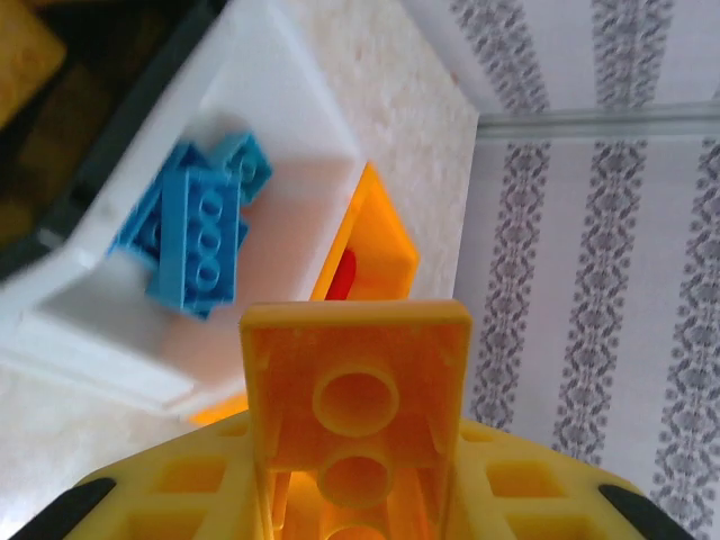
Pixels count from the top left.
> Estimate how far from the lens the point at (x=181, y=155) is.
22.1 centimetres
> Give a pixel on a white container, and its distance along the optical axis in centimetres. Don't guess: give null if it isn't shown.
(x=282, y=101), 24.3 centimetres
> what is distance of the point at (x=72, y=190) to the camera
13.2 centimetres
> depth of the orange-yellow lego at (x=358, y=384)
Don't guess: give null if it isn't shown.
6.8 centimetres
